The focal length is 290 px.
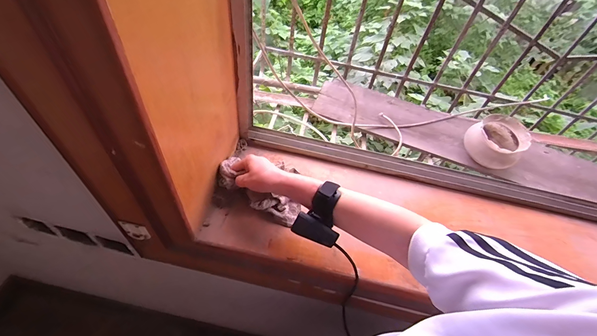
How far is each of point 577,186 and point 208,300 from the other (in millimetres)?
1251

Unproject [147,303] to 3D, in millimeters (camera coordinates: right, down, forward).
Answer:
(-569, 511, 1107)

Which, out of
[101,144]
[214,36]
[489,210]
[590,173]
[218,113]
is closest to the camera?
[101,144]

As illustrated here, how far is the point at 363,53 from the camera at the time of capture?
2465 mm

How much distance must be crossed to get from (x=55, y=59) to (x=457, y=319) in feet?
1.414

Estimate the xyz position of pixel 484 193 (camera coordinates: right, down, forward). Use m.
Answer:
(0.379, 0.053, 0.597)

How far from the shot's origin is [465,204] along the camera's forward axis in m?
0.588

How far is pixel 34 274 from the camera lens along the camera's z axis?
1117 mm

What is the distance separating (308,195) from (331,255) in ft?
0.412

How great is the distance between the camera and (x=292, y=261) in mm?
483

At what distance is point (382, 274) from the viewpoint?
1.598ft

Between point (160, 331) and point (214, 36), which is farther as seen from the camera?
point (160, 331)

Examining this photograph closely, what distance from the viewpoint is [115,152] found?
1.092 ft

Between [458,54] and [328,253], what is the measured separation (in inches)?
89.24

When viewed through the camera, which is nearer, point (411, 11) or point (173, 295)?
point (173, 295)

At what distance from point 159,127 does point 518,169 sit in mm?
982

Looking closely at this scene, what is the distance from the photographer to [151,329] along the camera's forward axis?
3.749ft

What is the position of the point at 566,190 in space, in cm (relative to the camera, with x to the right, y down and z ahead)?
(77.9, 6.6, 85.2)

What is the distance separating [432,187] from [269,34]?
1.344 meters

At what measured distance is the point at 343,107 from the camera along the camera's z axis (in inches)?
37.81

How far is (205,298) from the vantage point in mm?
1084

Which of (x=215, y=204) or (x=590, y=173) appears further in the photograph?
(x=590, y=173)

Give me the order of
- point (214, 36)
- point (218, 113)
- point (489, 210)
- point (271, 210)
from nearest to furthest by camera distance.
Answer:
point (214, 36) < point (218, 113) < point (271, 210) < point (489, 210)
